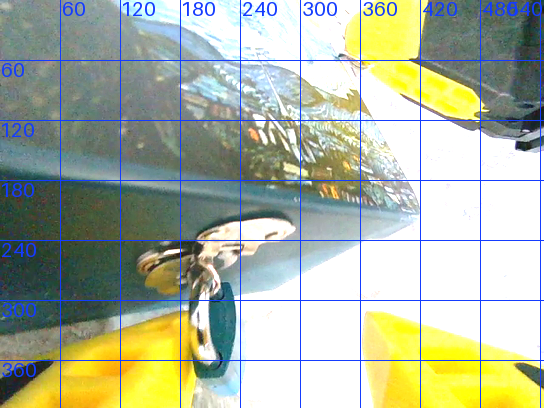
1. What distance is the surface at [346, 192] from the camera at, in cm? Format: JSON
{"value_cm": 8.7}
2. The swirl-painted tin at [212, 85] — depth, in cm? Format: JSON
{"value_cm": 7.5}
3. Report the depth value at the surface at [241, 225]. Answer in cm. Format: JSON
{"value_cm": 7.0}
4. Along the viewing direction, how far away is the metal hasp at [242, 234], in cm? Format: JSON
{"value_cm": 7.3}
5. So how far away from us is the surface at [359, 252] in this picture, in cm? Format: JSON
{"value_cm": 23.8}
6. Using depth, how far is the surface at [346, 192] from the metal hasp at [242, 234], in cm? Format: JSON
{"value_cm": 3.1}
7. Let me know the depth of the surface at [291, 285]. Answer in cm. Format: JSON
{"value_cm": 16.8}
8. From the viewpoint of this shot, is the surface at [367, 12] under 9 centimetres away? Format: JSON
{"value": false}
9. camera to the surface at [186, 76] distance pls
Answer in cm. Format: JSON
{"value_cm": 7.0}
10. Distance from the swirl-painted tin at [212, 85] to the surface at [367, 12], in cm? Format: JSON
{"value_cm": 9.8}
